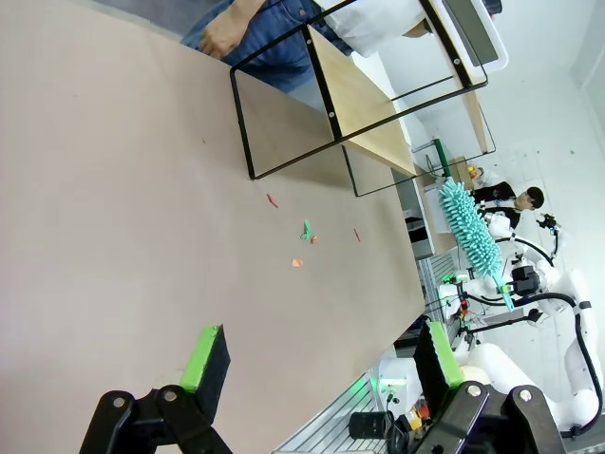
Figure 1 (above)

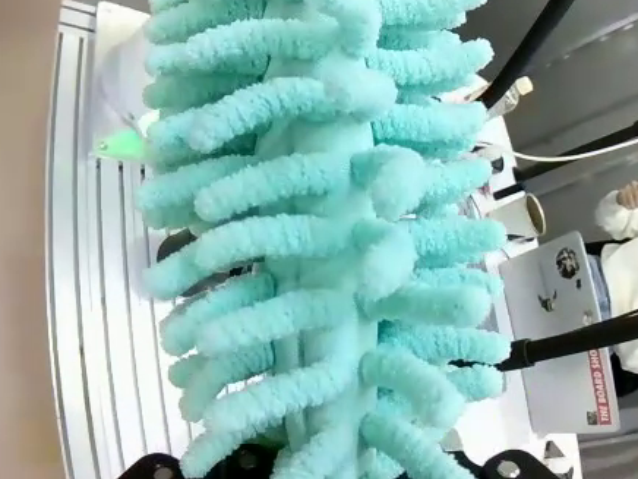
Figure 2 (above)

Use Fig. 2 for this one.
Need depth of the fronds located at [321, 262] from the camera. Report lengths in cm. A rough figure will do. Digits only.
9
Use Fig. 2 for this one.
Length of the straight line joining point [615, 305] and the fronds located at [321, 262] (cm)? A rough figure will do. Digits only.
162
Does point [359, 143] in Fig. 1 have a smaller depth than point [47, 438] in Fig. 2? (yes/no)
No
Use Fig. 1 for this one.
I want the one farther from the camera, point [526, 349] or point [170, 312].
point [526, 349]
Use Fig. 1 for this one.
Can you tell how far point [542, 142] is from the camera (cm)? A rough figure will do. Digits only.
277
